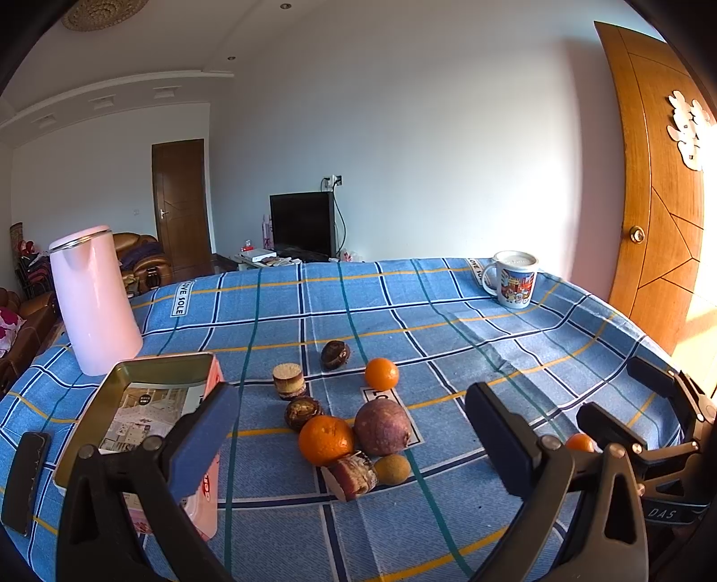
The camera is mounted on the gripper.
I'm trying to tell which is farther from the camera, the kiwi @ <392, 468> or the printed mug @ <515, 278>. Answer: The printed mug, by depth.
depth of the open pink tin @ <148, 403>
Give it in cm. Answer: Roughly 24.7 cm from the viewpoint.
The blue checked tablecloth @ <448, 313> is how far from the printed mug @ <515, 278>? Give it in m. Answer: Looks like 0.157 m.
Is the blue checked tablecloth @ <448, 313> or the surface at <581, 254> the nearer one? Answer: The blue checked tablecloth @ <448, 313> is closest.
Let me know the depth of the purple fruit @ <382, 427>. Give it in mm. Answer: 193 mm from the camera.
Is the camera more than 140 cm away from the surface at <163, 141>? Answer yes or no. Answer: Yes
